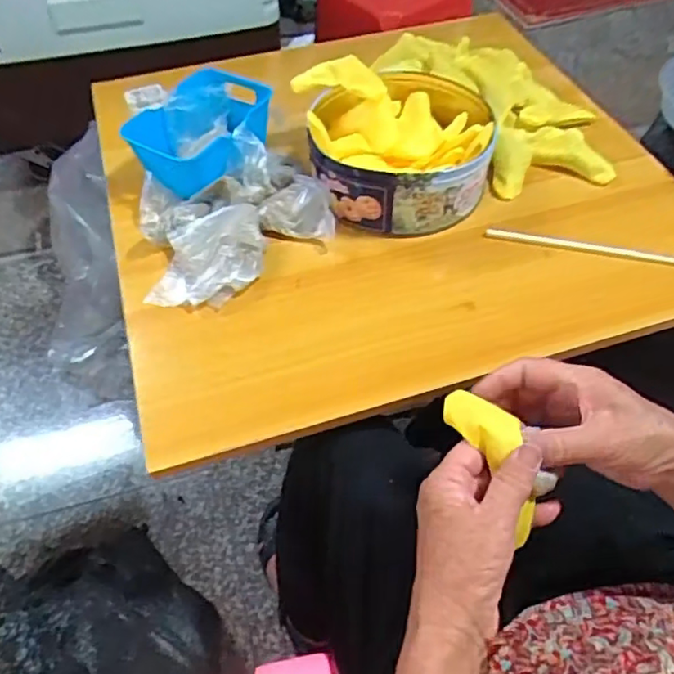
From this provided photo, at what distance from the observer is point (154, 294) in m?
0.58

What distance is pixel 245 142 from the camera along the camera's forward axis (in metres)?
0.64

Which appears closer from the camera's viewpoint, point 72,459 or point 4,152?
point 72,459

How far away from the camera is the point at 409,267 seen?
0.59 metres

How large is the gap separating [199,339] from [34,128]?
1.16 m

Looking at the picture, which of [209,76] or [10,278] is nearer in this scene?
[209,76]

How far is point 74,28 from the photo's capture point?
1.21 metres

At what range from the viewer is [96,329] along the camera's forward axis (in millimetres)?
1188

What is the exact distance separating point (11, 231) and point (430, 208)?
3.761ft

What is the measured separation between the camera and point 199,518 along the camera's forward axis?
3.188 ft

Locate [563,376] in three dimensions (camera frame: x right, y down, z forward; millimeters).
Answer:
(150, 26, 403)

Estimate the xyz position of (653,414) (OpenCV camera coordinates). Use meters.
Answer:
(0.196, 0.048, 0.378)

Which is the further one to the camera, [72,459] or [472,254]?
[72,459]

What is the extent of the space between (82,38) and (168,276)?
904mm

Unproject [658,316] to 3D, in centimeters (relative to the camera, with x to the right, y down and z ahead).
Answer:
(28.9, -1.8, 54.8)

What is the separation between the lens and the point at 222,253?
22.32 inches

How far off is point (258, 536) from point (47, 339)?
1.917ft

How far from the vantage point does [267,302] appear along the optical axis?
572 mm

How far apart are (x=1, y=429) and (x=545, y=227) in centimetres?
97.7

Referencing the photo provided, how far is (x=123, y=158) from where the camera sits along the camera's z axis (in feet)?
2.25

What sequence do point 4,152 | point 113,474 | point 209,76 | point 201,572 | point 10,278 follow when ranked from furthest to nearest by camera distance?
point 4,152 → point 10,278 → point 113,474 → point 201,572 → point 209,76

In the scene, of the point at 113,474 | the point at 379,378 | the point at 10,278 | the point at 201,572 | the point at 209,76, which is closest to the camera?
the point at 379,378

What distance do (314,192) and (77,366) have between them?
0.73 metres
